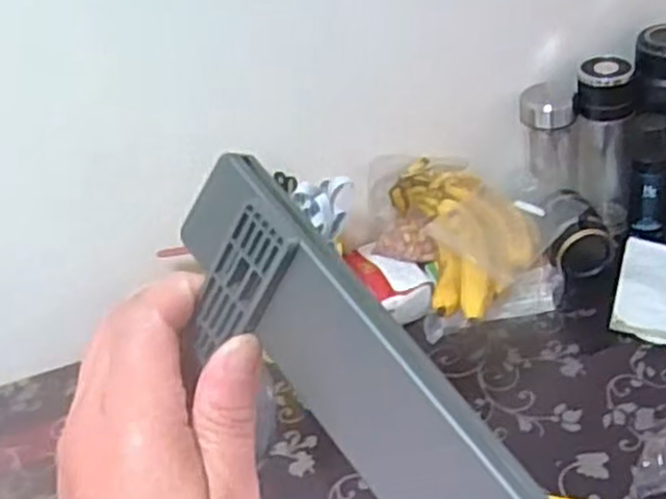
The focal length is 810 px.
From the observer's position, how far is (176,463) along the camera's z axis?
253mm

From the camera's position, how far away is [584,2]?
88.8 centimetres

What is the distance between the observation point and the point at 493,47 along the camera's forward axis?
38.55 inches

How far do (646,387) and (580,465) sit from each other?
0.119 m

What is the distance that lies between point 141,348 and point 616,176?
809 millimetres

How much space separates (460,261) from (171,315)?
62.2 centimetres

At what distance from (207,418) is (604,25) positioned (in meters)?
0.780

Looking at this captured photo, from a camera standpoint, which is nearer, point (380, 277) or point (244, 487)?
point (244, 487)

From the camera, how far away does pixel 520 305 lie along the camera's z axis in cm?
91.0

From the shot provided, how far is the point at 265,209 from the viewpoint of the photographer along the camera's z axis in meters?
0.266

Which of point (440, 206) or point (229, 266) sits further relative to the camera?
point (440, 206)

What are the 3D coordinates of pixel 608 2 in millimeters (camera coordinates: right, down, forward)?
(313, -283, 885)

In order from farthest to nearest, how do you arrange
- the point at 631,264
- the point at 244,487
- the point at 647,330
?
the point at 631,264 > the point at 647,330 > the point at 244,487

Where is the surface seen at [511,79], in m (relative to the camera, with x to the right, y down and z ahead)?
(0.217, -0.208, 0.964)

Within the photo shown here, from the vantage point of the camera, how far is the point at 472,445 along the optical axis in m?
0.220

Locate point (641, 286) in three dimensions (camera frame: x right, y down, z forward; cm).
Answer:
(35.0, 4.2, 88.0)

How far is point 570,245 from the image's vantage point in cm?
88.5

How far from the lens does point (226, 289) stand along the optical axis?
0.277 m

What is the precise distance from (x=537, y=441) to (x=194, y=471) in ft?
1.909

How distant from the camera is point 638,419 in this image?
0.764m

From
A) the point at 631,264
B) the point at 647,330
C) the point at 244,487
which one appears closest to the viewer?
the point at 244,487

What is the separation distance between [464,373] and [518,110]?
1.094ft
